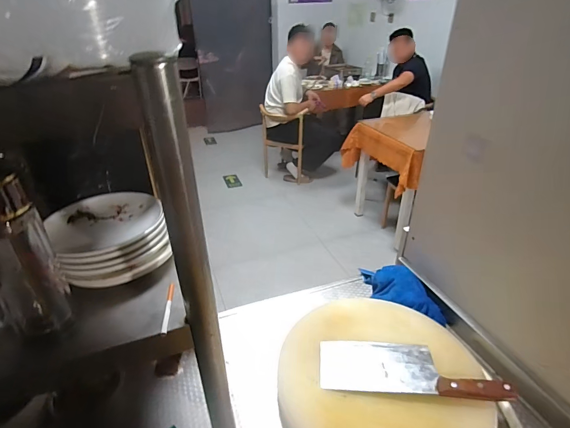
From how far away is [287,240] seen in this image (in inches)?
81.62

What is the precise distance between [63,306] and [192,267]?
17.3 centimetres

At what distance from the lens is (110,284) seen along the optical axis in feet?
1.46

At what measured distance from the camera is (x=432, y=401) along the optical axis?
59.2 cm

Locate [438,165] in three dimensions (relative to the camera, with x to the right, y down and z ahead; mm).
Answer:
(334, -106, 774)

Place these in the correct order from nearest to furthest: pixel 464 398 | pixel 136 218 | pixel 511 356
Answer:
pixel 136 218 < pixel 464 398 < pixel 511 356

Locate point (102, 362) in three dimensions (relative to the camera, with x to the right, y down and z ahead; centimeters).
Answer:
(-33.3, 27.0, 61.7)

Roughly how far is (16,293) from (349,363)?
1.812ft

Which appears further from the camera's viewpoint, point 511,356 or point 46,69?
point 511,356

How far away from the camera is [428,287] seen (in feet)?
2.77

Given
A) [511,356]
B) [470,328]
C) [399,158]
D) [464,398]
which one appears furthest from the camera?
[399,158]

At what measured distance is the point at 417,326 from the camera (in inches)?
28.94

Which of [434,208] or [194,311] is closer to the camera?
[194,311]

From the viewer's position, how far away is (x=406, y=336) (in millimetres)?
722

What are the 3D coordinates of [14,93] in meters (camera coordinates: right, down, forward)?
(-0.359, -0.159, 0.443)

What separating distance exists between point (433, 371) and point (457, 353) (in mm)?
76

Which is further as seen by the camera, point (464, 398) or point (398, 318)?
point (398, 318)

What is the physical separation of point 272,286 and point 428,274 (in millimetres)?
1271

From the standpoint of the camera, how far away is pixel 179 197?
334 mm

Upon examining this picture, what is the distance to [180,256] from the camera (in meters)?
0.37

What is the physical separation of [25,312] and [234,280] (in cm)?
171.0

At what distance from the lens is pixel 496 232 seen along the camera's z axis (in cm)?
70.1

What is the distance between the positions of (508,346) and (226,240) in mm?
1657
